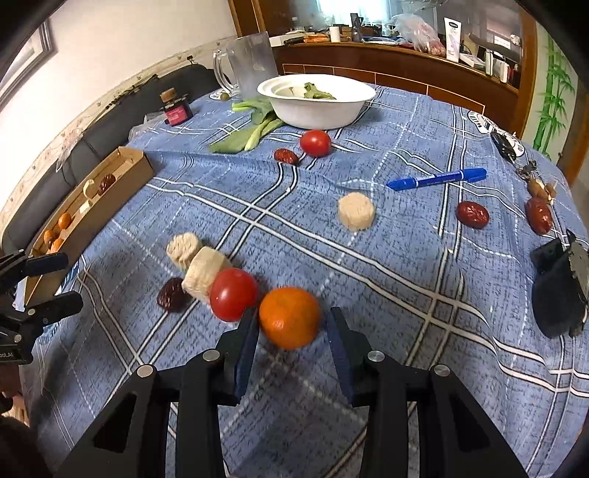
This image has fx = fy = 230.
**Question:** From the camera's view, which side of the orange at x=289, y=316 faces away from the dark date, right or left, so a sideways reach there won't hit the dark date?
**Answer:** right

**Question:** If the arm adds an item to the left end of the row formed by the orange at x=289, y=316 and the dark date, which one does it go next to, the dark date or the orange at x=289, y=316?
**Answer:** the dark date

